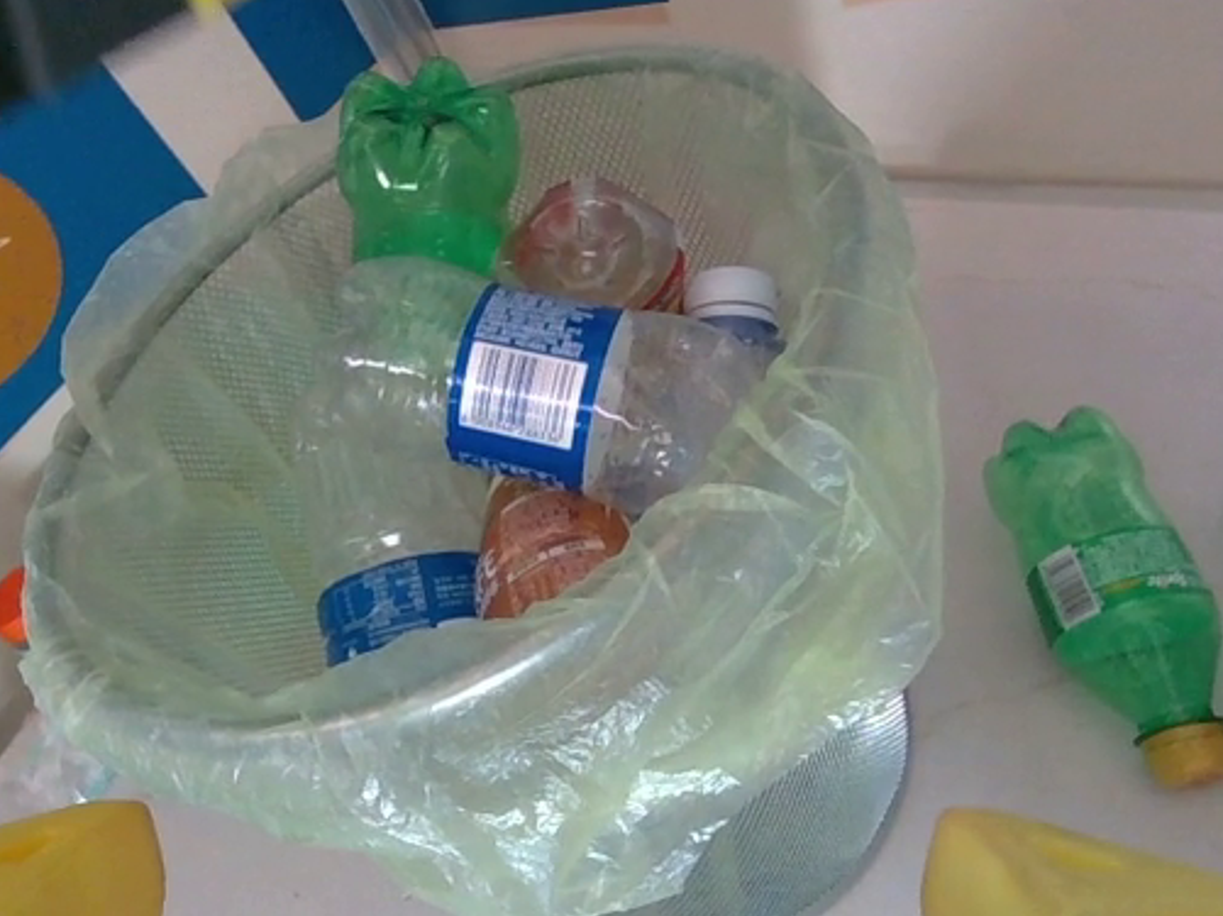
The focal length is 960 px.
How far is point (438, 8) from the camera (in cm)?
81.3
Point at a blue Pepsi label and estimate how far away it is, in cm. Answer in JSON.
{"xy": [530, 350], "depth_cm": 26.3}
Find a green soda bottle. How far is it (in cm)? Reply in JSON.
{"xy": [1124, 597], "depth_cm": 37.1}
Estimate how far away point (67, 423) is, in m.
0.32
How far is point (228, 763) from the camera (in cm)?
20.0
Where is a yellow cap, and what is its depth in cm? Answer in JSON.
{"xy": [1187, 756], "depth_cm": 35.3}
